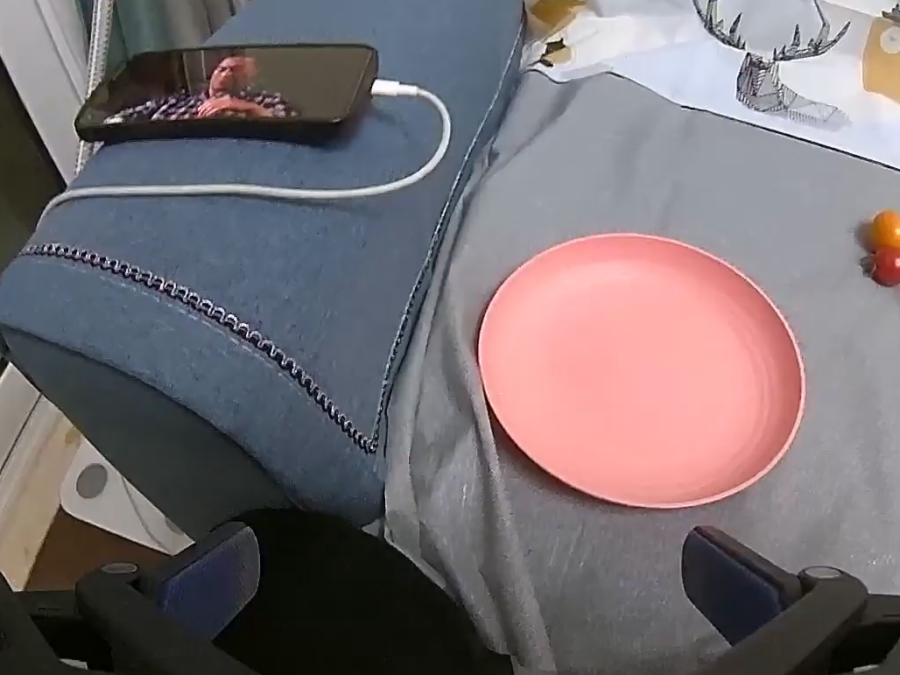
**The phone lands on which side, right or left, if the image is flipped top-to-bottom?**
left

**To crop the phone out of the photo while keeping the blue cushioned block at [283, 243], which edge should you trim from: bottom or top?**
top

